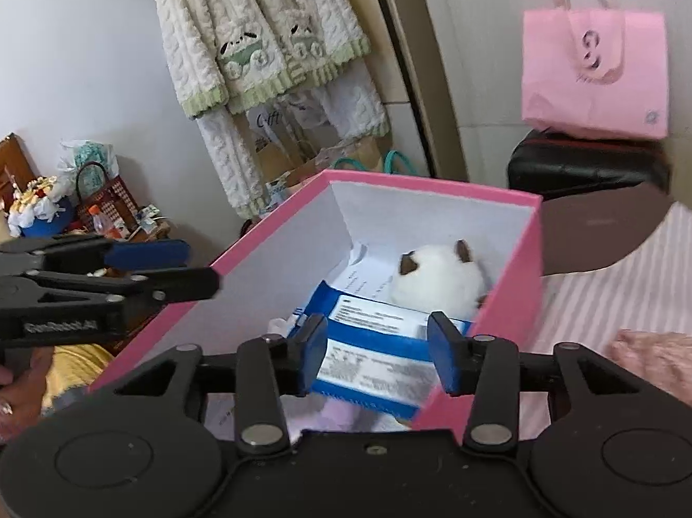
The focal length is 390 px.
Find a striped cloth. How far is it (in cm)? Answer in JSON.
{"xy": [689, 280], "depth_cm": 27.1}
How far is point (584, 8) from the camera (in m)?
0.61
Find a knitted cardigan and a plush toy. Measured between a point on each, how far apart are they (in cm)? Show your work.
Knitted cardigan: at (259, 19), depth ≈ 85.7 cm
Plush toy: at (443, 280), depth ≈ 26.5 cm
Gap across the image ≈ 68.0 cm
Depth gap = 85.7 - 26.5 = 59.2 cm
Distance = √(gap across the image² + depth gap²) = √(68.0² + 59.2²) = 90.2 cm
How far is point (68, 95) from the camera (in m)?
1.01
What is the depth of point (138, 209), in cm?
121.6
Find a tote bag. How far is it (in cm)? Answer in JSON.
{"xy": [594, 66], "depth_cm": 62.5}
